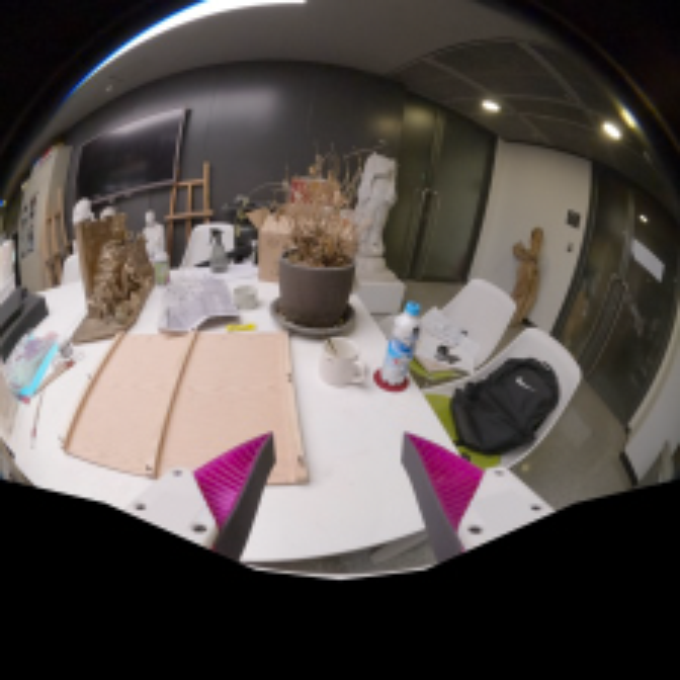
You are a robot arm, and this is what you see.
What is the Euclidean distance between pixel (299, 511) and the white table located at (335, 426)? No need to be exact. 20 cm
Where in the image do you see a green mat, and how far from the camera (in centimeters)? (481, 459), 81 cm
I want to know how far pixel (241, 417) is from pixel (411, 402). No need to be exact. 38 cm
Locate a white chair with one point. (469, 320)
